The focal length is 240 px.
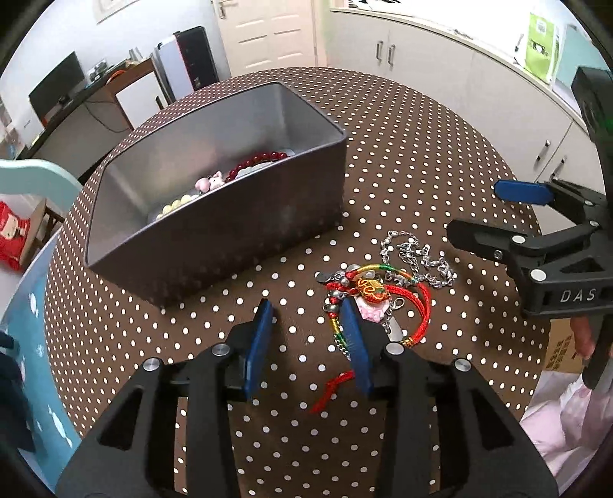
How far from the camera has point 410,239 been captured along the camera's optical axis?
14.5 centimetres

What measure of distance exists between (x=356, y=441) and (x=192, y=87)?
178.7 centimetres

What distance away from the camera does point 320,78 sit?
27.9 cm

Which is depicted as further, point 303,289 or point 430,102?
point 430,102

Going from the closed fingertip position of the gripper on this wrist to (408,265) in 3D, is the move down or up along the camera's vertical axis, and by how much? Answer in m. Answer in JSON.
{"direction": "up", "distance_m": 0.023}

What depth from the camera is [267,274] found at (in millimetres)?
140

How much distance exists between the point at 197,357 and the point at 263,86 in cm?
16.4

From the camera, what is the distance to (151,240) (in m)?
0.085

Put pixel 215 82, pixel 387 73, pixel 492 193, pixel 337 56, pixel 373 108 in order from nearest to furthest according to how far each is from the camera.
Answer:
pixel 492 193 → pixel 373 108 → pixel 387 73 → pixel 337 56 → pixel 215 82

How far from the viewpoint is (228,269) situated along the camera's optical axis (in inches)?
5.19

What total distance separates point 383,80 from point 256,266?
323 millimetres

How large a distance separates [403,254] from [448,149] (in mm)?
137

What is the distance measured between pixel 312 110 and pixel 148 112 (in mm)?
1516

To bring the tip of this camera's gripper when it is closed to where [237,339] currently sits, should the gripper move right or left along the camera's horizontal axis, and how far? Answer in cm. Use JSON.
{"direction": "left", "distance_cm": 2.6}

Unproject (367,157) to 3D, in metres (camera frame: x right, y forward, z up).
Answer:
(0.051, 0.185, 0.076)

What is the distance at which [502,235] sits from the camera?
88mm

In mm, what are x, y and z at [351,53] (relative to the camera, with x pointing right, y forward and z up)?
(218, 850, 953)

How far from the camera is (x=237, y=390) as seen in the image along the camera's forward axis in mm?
61

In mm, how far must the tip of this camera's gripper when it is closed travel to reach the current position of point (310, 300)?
5

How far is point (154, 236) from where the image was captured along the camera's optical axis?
0.278 feet

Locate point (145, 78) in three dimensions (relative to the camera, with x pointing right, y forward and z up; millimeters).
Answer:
(-919, 832, 959)

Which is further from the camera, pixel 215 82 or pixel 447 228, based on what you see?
pixel 215 82

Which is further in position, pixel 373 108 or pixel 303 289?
pixel 373 108

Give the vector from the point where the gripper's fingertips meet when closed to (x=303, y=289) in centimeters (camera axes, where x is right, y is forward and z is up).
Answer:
(-0.2, 0.4, 1.0)

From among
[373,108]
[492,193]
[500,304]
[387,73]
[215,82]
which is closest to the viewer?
[500,304]

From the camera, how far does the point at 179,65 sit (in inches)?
38.94

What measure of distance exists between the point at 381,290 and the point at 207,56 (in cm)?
171.4
